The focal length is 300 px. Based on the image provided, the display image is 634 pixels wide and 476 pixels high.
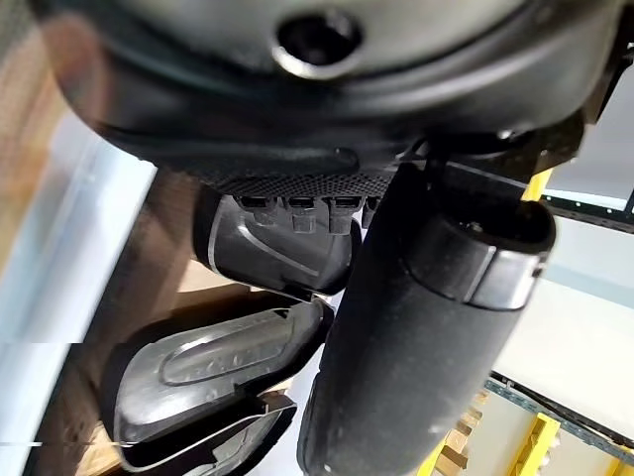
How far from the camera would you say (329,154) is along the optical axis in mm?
58

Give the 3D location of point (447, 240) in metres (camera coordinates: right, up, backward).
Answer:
(0.019, 0.002, -0.050)

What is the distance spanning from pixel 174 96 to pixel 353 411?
0.072 meters

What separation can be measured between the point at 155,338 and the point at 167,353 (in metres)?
0.020

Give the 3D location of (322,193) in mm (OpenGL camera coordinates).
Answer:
(-3, 18, -99)

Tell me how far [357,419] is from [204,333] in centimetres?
26.6

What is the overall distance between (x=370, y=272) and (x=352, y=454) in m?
0.049

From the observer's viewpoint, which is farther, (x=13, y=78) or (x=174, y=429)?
(x=174, y=429)

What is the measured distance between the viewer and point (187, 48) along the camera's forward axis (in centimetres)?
4.3

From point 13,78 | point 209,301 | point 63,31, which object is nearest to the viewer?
point 63,31

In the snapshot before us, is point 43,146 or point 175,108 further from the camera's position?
point 43,146

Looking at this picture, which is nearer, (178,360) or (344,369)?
(344,369)

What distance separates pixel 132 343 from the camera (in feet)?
0.867

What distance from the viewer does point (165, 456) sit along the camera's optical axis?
30.5 centimetres

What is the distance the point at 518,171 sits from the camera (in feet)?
0.170

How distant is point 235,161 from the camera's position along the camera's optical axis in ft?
0.203

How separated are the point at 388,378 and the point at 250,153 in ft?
0.176

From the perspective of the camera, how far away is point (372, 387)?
6.5 cm

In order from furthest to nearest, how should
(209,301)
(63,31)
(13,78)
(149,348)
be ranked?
(209,301) → (149,348) → (13,78) → (63,31)

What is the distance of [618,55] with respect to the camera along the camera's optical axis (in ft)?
0.203

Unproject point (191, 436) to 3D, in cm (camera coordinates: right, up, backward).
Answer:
(-15.2, -20.4, -32.9)

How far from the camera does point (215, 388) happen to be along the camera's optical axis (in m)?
0.328

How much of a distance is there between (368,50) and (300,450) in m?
0.098
